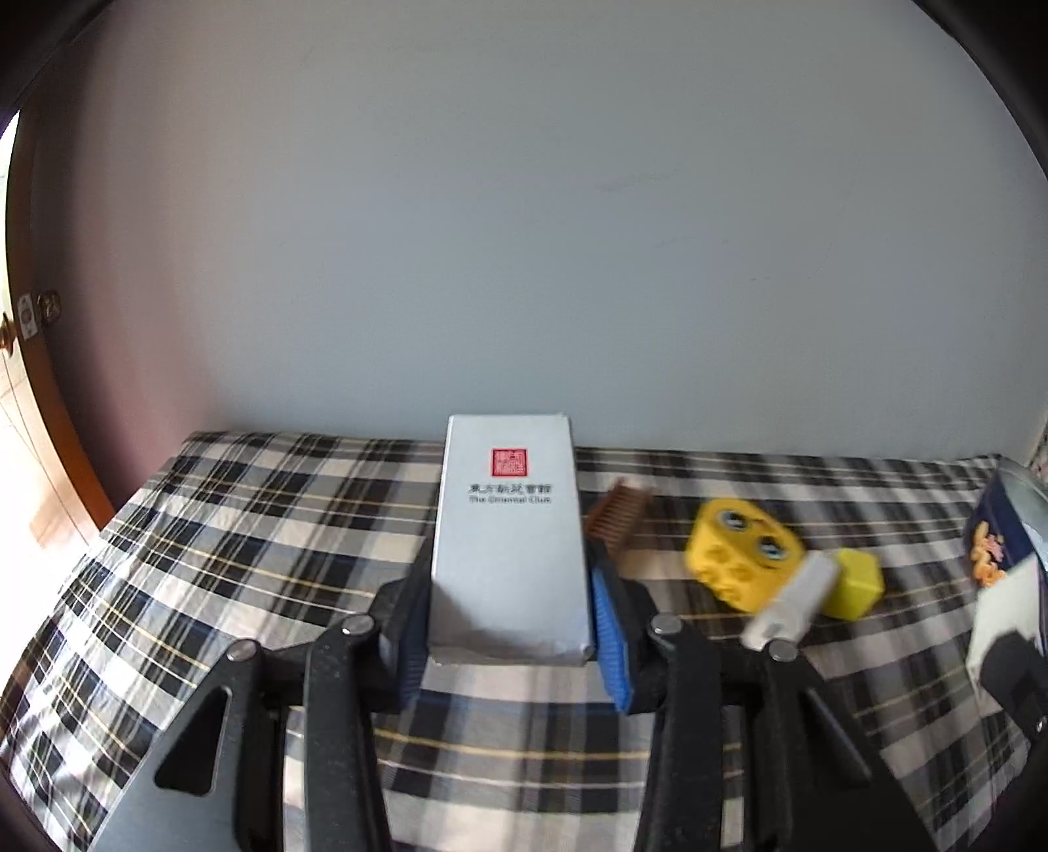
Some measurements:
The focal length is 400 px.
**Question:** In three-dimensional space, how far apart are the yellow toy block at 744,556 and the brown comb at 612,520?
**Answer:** 7.6 centimetres

